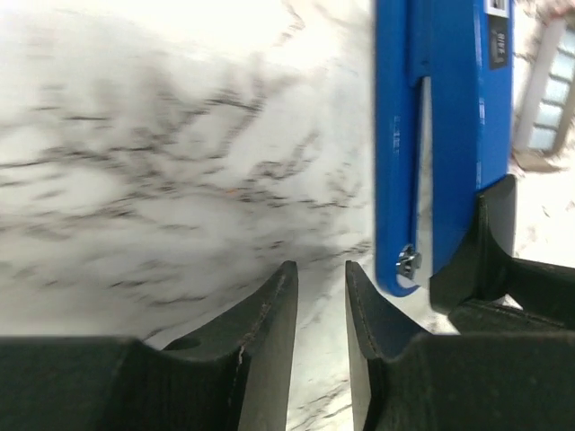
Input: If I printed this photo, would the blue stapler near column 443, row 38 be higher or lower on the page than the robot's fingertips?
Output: In the photo, the blue stapler near column 443, row 38 appears higher than the robot's fingertips.
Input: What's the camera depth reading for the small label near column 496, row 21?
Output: It's roughly 12.1 cm from the lens.
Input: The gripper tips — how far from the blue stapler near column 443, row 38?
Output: 9.1 cm.
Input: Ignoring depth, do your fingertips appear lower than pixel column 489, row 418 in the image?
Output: No.
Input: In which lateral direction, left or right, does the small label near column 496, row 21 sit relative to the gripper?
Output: Right, that's it.
